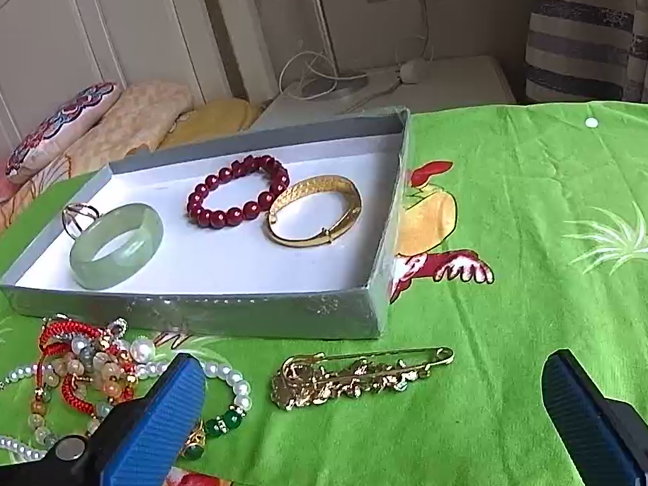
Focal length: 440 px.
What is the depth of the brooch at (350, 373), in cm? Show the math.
Physical size ≈ 7.6 cm
Edges: (270, 386), (453, 358)
Apparent size = √((453 − 270)² + (386 − 358)²) = 185 px
Distance = focal length × physical size ÷ apparent size = 440 × 7.6 ÷ 185 = 18.1 cm
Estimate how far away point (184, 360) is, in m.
0.101
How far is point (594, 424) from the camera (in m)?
0.077
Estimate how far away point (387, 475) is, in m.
0.137
